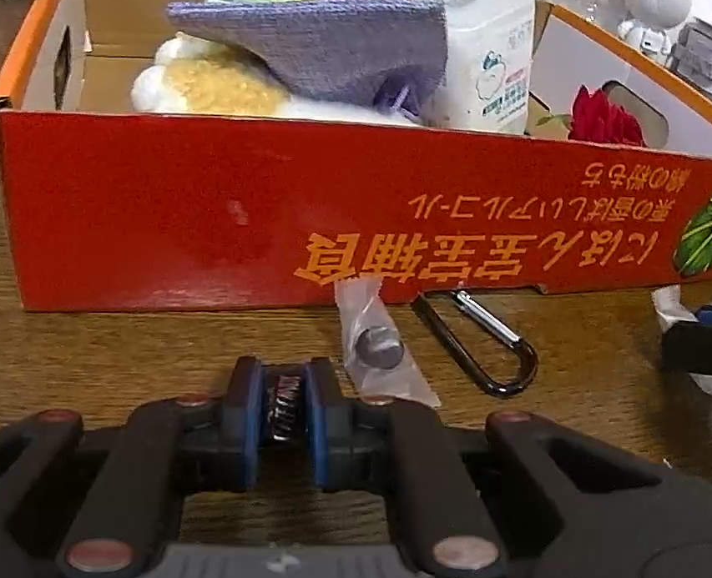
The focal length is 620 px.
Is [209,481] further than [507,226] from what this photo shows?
No

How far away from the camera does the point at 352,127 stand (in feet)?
0.525

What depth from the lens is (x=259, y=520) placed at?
5.75 inches

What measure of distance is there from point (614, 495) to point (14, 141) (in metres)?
0.147

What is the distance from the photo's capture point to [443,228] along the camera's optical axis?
0.650 ft

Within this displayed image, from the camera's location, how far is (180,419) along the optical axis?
9.6 centimetres

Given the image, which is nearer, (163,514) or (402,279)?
(163,514)

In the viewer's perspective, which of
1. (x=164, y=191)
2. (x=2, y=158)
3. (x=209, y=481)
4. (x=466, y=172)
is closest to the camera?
(x=209, y=481)

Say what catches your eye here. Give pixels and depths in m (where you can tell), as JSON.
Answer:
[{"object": "purple cloth", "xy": [330, 46], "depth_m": 0.194}, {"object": "black carabiner", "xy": [480, 342], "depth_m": 0.215}, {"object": "small black packet", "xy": [285, 412]}, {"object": "red cardboard box", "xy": [204, 229], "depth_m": 0.171}]

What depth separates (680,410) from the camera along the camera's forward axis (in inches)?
8.24

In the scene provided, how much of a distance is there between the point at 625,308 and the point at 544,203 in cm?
7.9

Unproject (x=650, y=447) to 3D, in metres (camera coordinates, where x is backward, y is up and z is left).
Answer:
(-0.192, -0.056, -0.101)

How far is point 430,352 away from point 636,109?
24.0cm

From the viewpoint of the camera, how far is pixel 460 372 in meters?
0.203

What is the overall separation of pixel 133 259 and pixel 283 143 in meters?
0.056

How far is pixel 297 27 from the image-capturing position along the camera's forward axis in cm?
18.6

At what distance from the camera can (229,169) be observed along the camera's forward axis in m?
0.158

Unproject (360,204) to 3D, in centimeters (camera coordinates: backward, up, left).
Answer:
(-18.0, 2.4, -0.1)
